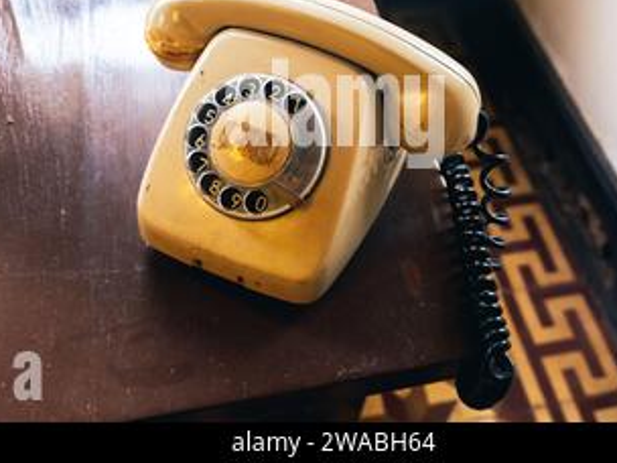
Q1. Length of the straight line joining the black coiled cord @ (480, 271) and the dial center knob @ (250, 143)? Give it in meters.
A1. 0.161 m.

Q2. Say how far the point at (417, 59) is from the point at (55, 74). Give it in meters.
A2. 0.255 m.

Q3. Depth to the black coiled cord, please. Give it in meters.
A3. 0.760 m.

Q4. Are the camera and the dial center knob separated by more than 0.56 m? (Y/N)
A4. Y.

